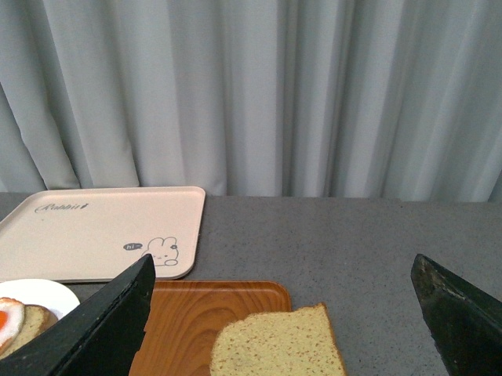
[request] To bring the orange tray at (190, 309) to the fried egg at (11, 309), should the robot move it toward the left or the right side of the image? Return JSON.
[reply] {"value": "left"}
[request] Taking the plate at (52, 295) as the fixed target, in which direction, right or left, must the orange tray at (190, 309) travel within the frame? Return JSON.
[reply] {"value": "left"}
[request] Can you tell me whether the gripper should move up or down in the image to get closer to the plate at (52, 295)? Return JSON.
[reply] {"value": "down"}
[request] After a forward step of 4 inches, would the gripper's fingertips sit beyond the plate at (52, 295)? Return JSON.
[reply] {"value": false}
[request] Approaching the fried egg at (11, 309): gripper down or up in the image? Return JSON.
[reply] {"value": "down"}
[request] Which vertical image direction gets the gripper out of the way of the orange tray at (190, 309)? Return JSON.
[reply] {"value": "up"}
